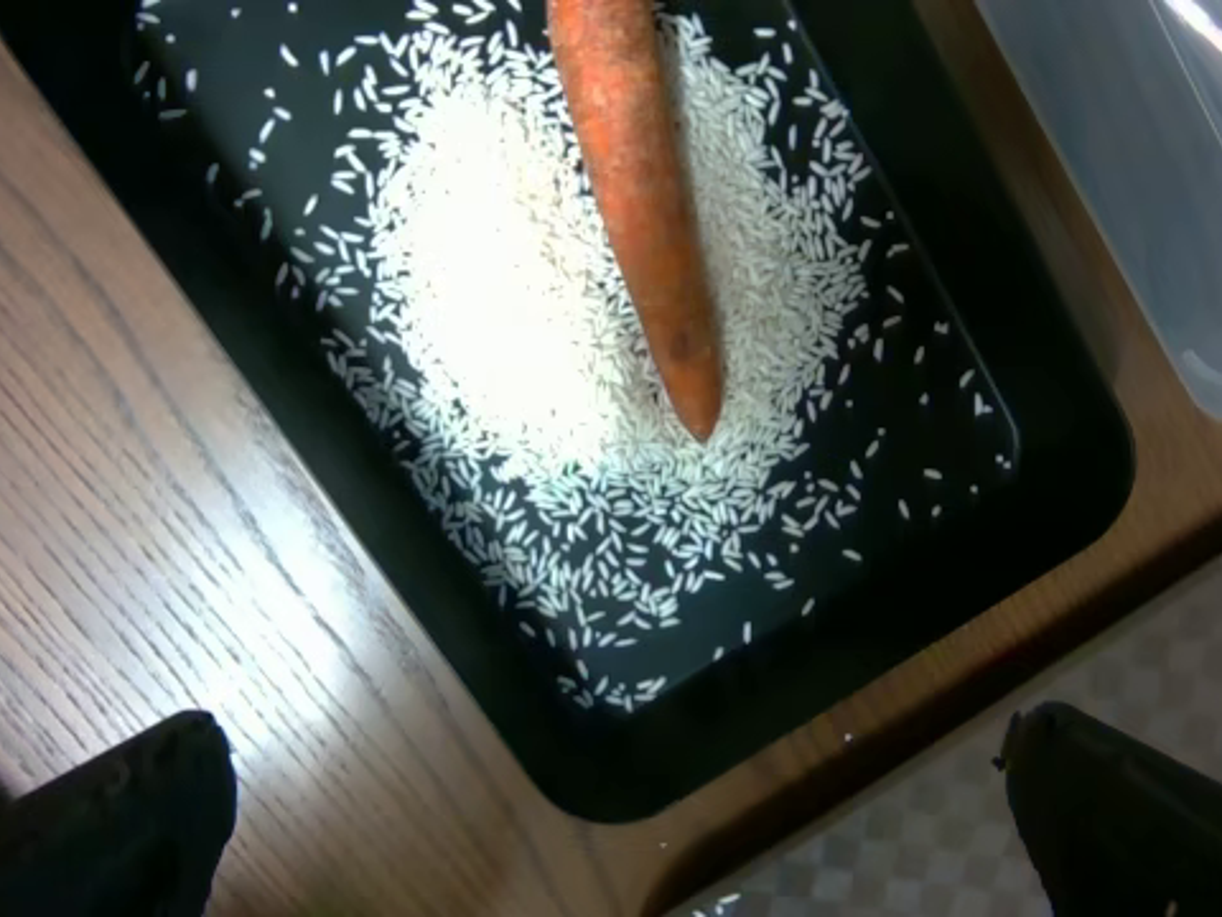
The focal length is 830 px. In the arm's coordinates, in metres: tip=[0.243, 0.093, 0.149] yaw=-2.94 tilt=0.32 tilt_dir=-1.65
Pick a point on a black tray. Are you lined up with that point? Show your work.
Black tray: at (612, 762)
Spot straight below the gripper: (563, 496)
Error right in the image ~ 0.014 m
Error up in the image ~ -0.080 m
Image right, in the arm's axes = (cos(yaw), sin(yaw)) = (cos(-2.94), sin(-2.94)) = (-0.980, -0.200)
Image up, in the arm's axes = (-sin(yaw), cos(yaw)) = (0.200, -0.980)
Move = error right * image right + error up * image up = 0.014 * (-0.980, -0.200) + (-0.080) * (0.200, -0.980) = (-0.030, 0.076) m
Goal = tip + move = (0.243, 0.093) + (-0.030, 0.076) = (0.213, 0.169) m
Length of the move = sqrt((-0.030)**2 + 0.076**2) = 0.082 m
Lined up (within 0.02 m)? 0.082 >= 0.02, so no
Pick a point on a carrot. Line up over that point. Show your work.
Carrot: at (604, 42)
Spot straight below the gripper: (563, 496)
Error right in the image ~ 0.009 m
Error up in the image ~ 0.120 m
Image right, in the arm's axes = (cos(yaw), sin(yaw)) = (cos(-2.94), sin(-2.94)) = (-0.980, -0.200)
Image up, in the arm's axes = (-sin(yaw), cos(yaw)) = (0.200, -0.980)
Move = error right * image right + error up * image up = 0.009 * (-0.980, -0.200) + 0.120 * (0.200, -0.980) = (0.015, -0.119) m
Goal = tip + move = (0.243, 0.093) + (0.015, -0.119) = (0.258, -0.026) m
Length of the move = sqrt(0.015**2 + (-0.119)**2) = 0.120 m
Lined up already (within 0.02 m)? 0.120 >= 0.02, so no
